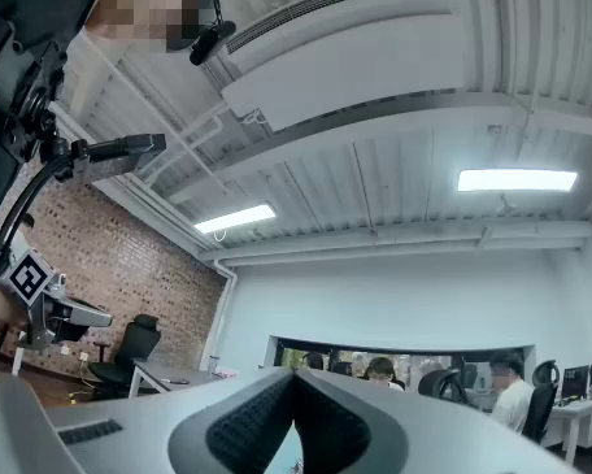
Find the depth of the spot at pixel <292, 198>. Answer: 8.0 feet
Can you tell how far the spot at pixel <244, 365> is from the camera? Answer: 7.8 feet
Farther one, the spot at pixel <203, 100> or the spot at pixel <291, 208>? Answer: the spot at pixel <291, 208>
Check whether the distance from the camera to the spot at pixel <148, 256> exceeds 3.9 feet. Answer: yes
How far does the camera sit from the spot at pixel <331, 320>? Answer: 7.8 feet
Report the depth value at the spot at pixel <231, 338>. Answer: 9.0 feet
